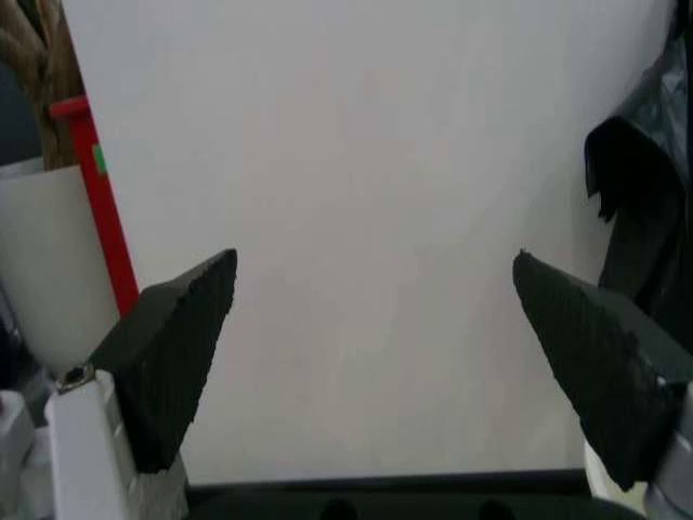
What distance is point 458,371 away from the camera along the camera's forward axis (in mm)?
556

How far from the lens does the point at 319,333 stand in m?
0.554

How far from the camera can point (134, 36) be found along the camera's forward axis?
45.2cm

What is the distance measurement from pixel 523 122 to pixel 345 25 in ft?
0.813

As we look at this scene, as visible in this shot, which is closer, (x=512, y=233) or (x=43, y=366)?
(x=512, y=233)

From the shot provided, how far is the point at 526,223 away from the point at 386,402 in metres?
0.299

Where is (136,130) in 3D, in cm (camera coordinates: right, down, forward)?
(-29.4, -14.2, 48.6)

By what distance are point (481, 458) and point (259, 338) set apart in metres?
0.407

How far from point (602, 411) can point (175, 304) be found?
109mm

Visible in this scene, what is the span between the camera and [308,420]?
1.971ft

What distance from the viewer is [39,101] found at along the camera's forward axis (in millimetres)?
777

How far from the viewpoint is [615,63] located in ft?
1.404

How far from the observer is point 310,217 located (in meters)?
0.504

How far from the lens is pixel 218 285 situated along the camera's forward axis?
109 mm

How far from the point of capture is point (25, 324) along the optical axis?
801 millimetres

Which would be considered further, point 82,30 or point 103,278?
point 103,278

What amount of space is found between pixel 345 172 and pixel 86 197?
1.951 feet

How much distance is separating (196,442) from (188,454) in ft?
0.088

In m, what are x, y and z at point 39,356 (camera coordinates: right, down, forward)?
(-0.737, 0.166, 0.828)

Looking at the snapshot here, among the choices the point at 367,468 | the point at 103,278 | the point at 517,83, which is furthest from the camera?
the point at 103,278

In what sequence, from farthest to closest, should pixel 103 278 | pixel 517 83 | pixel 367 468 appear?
pixel 103 278 → pixel 367 468 → pixel 517 83

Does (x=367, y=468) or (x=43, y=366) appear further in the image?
(x=43, y=366)

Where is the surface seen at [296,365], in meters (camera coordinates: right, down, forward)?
(-0.081, 0.124, 0.573)
